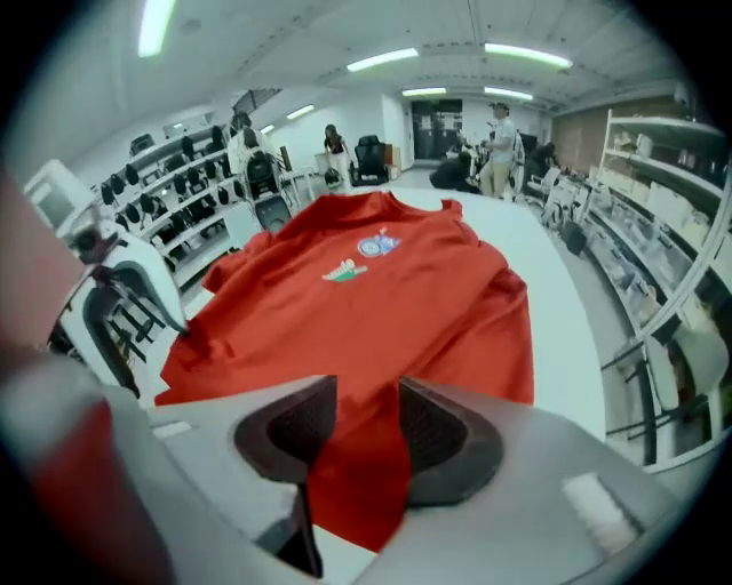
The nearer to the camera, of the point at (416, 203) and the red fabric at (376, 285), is the red fabric at (376, 285).
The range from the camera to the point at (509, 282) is 18.1 cm.
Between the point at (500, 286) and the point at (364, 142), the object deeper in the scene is the point at (364, 142).
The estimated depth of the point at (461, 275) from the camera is 19.0 cm.
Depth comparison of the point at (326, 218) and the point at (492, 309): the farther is the point at (326, 218).
